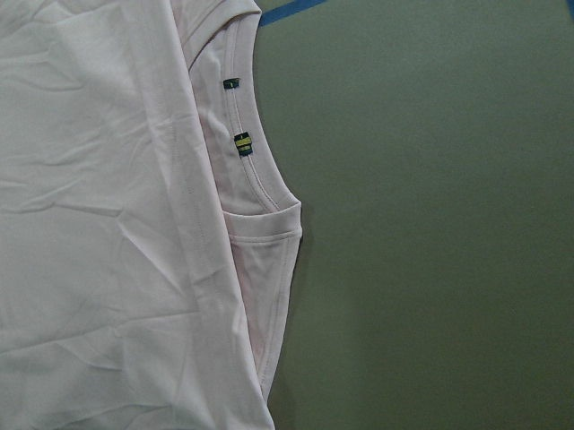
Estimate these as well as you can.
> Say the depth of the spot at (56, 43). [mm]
It's 372 millimetres away.
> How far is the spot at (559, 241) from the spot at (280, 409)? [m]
That's roughly 0.21 metres.
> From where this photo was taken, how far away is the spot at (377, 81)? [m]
It's about 0.29 metres away.
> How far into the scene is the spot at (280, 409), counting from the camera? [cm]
Somewhere near 29 centimetres.
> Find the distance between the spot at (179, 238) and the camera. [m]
That's 0.32 metres.
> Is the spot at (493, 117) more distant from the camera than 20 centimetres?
Yes
